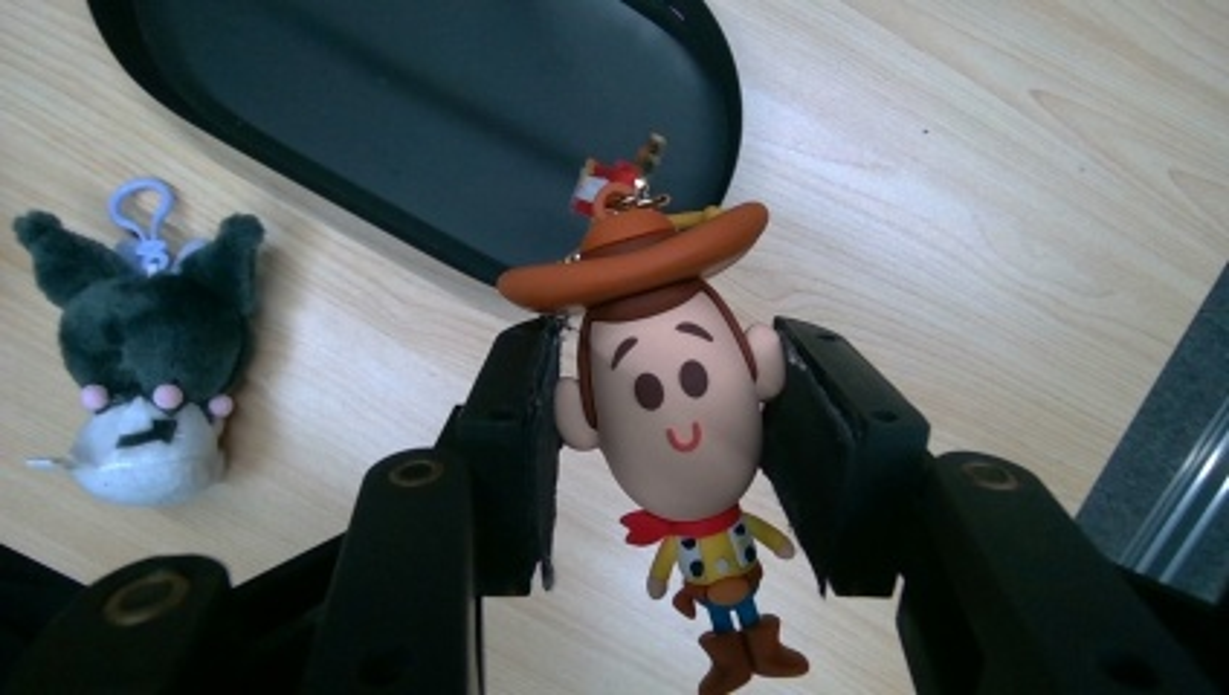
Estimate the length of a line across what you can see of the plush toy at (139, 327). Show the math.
Actual size ≈ 15.0 cm
Edges: (139, 180), (139, 505)
Size in pixels = 505 − 180 = 325 px
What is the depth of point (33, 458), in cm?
30.8
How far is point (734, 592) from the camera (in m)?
0.093
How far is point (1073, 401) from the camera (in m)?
0.302
